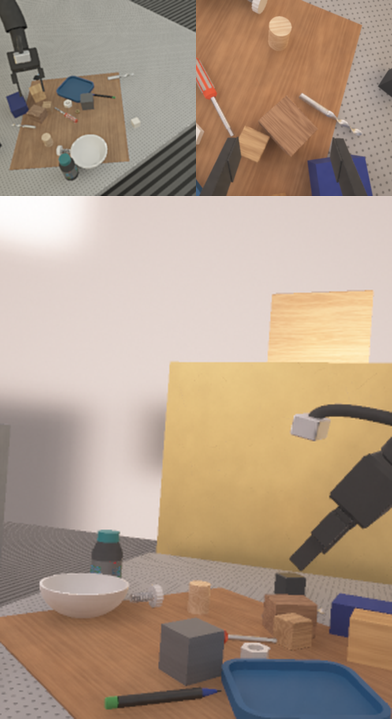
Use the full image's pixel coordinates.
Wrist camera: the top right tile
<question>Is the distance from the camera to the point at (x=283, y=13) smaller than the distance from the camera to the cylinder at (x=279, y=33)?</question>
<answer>no</answer>
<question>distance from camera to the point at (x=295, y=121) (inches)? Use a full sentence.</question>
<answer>Looking through the camera, the point at (x=295, y=121) is about 7.6 in away.</answer>
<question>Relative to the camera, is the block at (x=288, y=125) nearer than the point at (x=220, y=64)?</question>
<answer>yes</answer>
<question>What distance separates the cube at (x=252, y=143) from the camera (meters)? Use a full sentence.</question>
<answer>The camera sees the cube at (x=252, y=143) at a depth of 0.188 m.</answer>
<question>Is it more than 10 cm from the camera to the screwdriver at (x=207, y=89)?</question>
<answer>yes</answer>
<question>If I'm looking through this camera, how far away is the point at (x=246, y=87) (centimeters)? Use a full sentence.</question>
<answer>The point at (x=246, y=87) appears at a camera distance of 23.1 cm.</answer>
